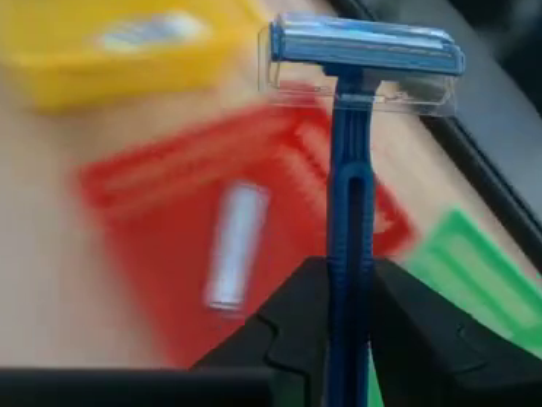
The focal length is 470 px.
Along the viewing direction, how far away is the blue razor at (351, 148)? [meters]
0.095 meters
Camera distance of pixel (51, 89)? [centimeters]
25.8 centimeters
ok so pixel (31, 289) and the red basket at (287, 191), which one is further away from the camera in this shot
the red basket at (287, 191)
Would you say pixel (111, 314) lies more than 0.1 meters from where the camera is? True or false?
true
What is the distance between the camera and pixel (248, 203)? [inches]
11.2 inches
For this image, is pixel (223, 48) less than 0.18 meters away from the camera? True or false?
false
